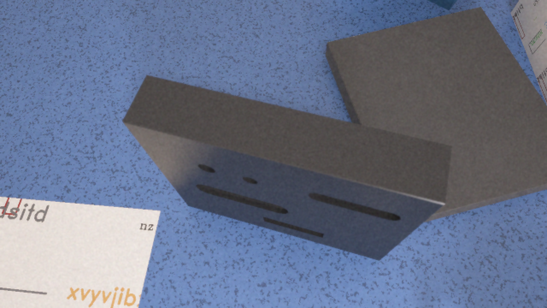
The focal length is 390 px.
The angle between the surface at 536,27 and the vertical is 0 degrees.
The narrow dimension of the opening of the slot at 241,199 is 2 cm.
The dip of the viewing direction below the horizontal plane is 65 degrees.
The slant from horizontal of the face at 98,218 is 0 degrees.
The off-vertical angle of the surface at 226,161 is 0 degrees.
